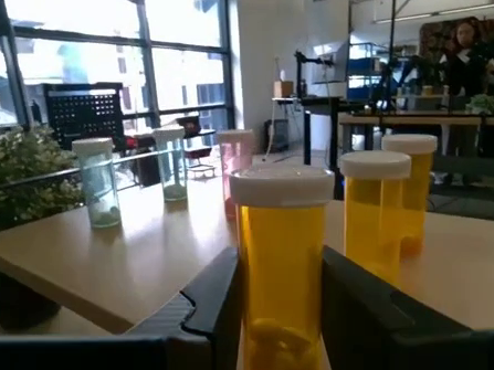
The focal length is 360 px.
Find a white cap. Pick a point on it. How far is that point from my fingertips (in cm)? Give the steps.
Where the fingertips would meet: at (281, 261), depth ~ 10.9 cm
White cap: at (270, 186), depth ~ 8.1 cm
Ahead = object depth - fingertip depth = 8.1 - 10.9 = -2.8 cm
Right of the fingertips ~ -0.5 cm
Down from the fingertips ~ -2.2 cm
Total distance = sqrt(ahead**2 + right**2 + down**2) = sqrt((-2.8)**2 + (-0.5)**2 + (-2.2)**2) = 3.6 cm
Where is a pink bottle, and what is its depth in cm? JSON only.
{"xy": [235, 139], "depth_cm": 24.8}
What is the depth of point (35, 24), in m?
3.157
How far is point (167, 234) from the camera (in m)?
0.236
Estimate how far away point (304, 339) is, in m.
0.091
